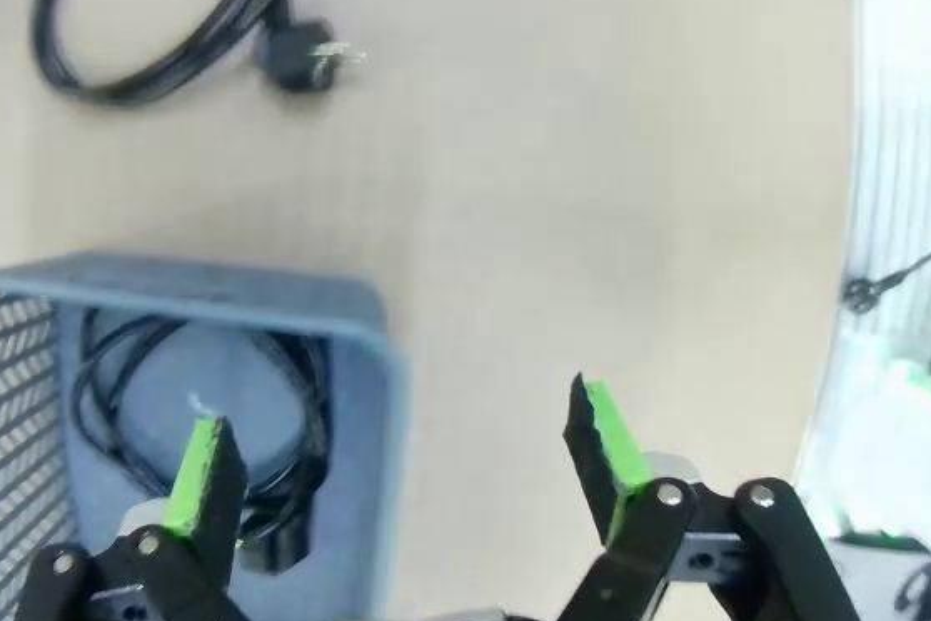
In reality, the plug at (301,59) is 4cm wide.
